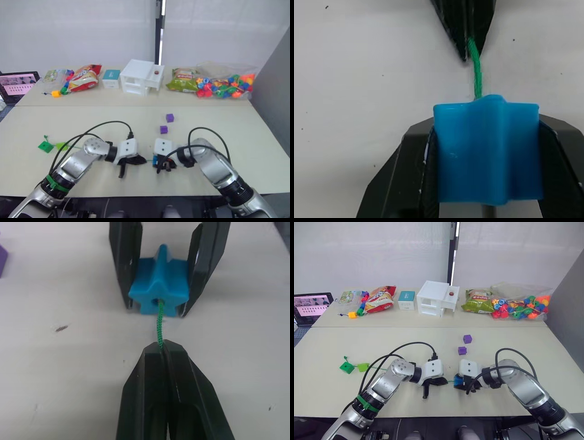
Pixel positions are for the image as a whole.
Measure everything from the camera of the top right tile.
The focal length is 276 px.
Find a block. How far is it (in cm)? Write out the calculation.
Location: (488, 152)
Endpoints: (485, 96), (490, 205)
Apparent size = sqrt((490 - 485)^2 + (205 - 96)^2) = 109 px
Actual size: about 3.0 cm
Distance from the camera = focal length * actual size / apparent size = 276 * 3.0 / 109 = 7.6 cm
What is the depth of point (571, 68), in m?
0.11
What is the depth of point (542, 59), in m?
0.11
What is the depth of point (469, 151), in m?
0.08
